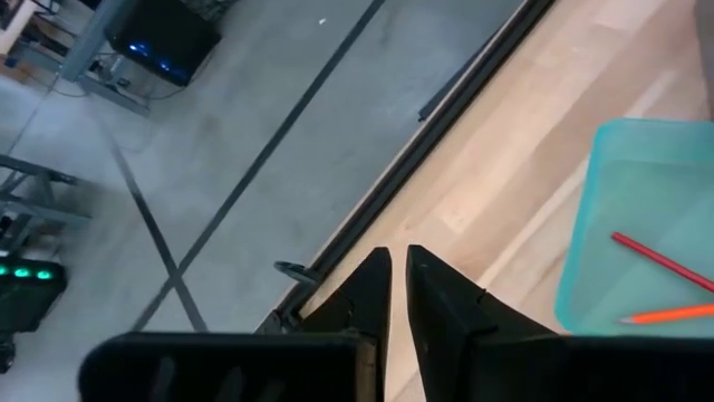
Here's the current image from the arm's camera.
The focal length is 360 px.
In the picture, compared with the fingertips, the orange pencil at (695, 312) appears lower.
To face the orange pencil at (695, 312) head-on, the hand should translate 27.1 centimeters right and 13.2 centimeters down.
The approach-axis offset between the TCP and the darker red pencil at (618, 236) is 21.4 centimeters.
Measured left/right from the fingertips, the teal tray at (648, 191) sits 26.5 centimeters right.
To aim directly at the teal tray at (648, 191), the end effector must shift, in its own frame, down.
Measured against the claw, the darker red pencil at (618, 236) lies right.
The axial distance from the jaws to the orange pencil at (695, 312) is 15.6 centimeters.
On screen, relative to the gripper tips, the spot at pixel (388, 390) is lower.
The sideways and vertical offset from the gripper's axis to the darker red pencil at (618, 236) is 23.5 centimeters right and 8.9 centimeters down.
